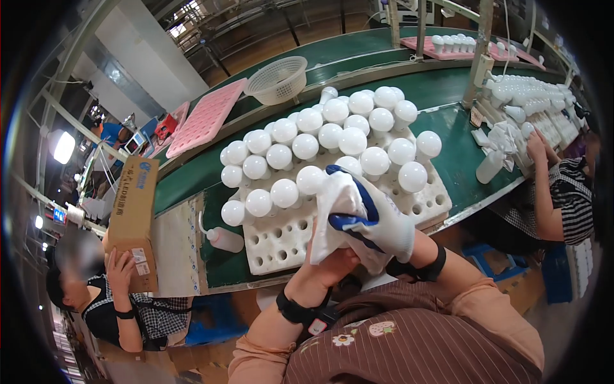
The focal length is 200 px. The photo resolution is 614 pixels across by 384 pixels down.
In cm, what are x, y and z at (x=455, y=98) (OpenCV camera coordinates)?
(64.2, -43.3, 59.0)

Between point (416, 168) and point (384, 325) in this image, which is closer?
point (384, 325)

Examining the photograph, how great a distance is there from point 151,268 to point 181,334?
1.732 feet

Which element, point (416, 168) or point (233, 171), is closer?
point (416, 168)

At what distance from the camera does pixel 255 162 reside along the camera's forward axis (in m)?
0.495

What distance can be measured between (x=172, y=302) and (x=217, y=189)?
63.1 centimetres

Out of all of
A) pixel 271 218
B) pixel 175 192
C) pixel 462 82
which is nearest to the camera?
pixel 271 218

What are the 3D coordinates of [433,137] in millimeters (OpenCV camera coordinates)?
(303, -147, 388)

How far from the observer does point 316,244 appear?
24.1 cm

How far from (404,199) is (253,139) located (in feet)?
1.335

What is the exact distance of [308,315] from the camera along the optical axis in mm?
289

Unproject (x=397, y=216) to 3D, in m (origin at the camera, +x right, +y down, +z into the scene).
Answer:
(0.119, 0.025, 0.242)

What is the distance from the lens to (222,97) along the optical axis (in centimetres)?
90.0

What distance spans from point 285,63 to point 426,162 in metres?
0.682

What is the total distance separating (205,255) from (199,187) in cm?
41.1

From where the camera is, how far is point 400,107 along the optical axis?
445 millimetres

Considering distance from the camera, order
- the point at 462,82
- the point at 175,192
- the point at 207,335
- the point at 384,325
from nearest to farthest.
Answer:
the point at 384,325, the point at 462,82, the point at 175,192, the point at 207,335

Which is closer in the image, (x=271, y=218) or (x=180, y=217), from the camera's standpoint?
(x=271, y=218)

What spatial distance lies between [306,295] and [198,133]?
0.788m

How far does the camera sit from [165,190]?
34.78 inches

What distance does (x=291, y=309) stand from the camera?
28.9 cm

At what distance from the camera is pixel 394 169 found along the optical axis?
474 millimetres

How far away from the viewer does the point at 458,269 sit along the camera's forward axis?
0.241 m
